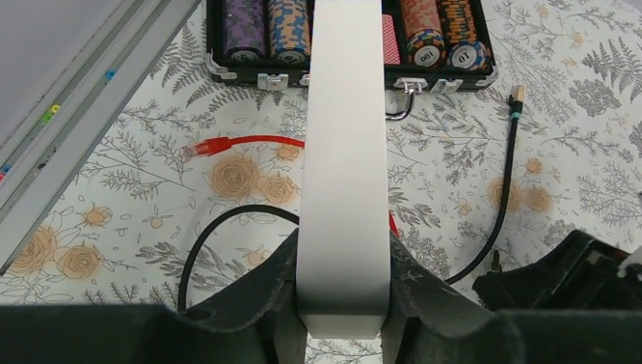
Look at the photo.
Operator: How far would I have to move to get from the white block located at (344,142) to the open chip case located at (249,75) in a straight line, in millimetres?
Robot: My estimate is 295 millimetres.
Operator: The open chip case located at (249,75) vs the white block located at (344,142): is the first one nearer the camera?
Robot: no
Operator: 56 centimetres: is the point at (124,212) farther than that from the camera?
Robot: no
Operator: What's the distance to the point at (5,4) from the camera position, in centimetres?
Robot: The point at (5,4) sits about 33 centimetres away.
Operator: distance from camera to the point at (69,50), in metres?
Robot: About 0.41 metres from the camera.
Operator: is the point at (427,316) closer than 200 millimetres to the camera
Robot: yes
